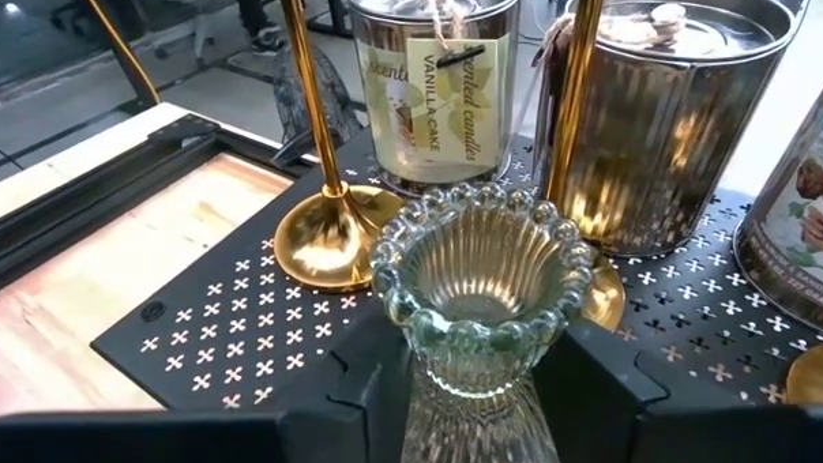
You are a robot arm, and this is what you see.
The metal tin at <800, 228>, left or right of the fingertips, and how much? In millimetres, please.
Looks like 118 mm to the right.
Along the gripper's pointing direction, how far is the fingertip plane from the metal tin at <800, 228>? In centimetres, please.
Around 5.0 cm forward.
